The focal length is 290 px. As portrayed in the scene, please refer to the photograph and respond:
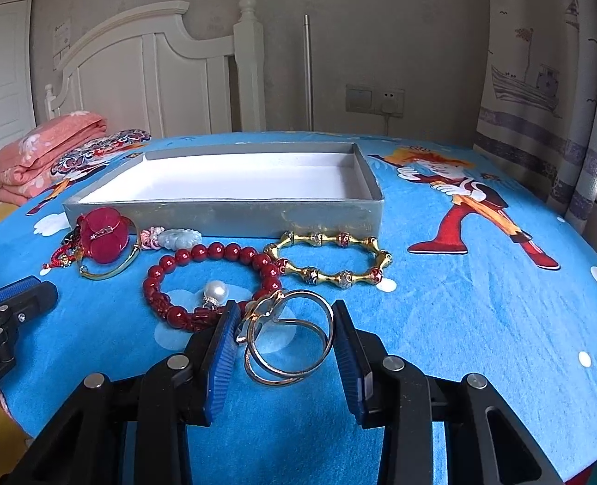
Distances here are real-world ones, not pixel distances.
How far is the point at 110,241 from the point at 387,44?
85.3cm

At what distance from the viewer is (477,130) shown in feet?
1.725

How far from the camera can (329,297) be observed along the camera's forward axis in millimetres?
159

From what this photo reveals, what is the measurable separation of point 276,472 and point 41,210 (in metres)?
0.440

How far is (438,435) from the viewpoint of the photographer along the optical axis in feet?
0.280

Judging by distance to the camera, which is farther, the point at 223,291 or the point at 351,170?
the point at 351,170

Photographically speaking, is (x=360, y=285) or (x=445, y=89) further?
(x=445, y=89)

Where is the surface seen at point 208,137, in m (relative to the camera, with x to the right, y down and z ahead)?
(-0.180, -0.212, 0.528)

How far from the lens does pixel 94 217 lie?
0.593 ft

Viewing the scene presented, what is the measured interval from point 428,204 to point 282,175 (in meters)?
0.162

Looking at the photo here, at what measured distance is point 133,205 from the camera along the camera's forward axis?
199 millimetres

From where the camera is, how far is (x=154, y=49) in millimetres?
807

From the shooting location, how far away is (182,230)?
0.659 feet

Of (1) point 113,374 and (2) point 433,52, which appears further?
(2) point 433,52

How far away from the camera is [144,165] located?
34.4 cm

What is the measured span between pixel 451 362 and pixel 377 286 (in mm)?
65

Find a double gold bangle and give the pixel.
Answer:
(289,341)

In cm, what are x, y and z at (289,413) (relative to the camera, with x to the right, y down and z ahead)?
(-0.3, 6.9, 10.0)
